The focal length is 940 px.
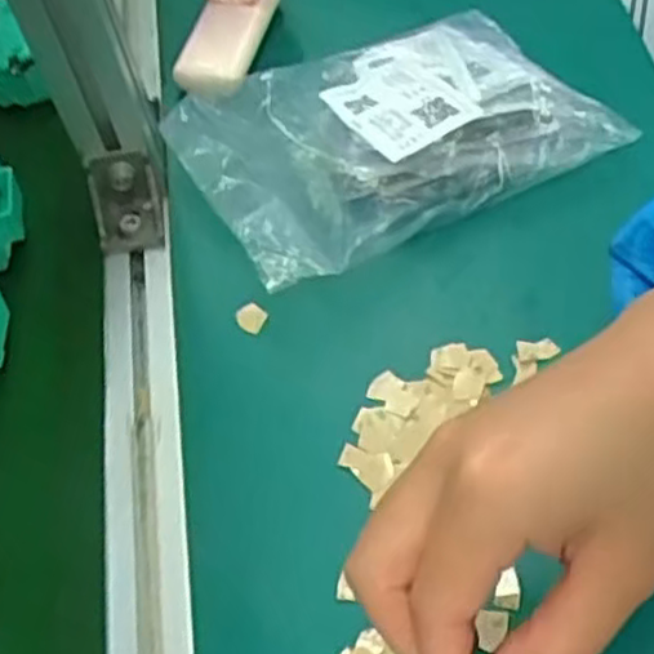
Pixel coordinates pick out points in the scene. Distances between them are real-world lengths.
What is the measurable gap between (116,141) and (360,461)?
0.710 feet

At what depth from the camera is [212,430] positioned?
458 mm

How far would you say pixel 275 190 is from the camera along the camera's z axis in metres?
0.489

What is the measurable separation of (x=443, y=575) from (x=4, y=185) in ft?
1.186

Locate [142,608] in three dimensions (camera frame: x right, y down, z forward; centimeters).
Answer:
(-8.0, 12.2, 40.6)

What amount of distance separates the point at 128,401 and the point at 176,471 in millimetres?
46

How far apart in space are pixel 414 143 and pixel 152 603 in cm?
26.0

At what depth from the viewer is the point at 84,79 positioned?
1.544ft

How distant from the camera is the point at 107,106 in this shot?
1.590 ft

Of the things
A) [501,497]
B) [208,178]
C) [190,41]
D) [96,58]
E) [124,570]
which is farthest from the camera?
[190,41]

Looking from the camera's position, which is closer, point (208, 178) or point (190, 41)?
point (208, 178)

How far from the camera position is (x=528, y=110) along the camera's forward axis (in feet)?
1.663

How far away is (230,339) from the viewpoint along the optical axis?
0.483 meters

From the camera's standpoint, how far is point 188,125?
0.519 meters

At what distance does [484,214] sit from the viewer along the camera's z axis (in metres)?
0.499

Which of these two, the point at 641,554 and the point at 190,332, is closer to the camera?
the point at 641,554

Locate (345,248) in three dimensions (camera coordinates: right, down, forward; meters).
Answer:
(0.009, -0.039, 0.470)

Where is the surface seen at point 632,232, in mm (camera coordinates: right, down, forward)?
(114, -35, 350)

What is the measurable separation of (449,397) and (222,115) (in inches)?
8.04

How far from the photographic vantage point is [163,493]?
43.8 centimetres

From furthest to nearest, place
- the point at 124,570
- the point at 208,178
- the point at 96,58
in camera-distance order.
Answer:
1. the point at 208,178
2. the point at 96,58
3. the point at 124,570

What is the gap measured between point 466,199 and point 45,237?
236mm

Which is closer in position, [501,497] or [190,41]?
[501,497]
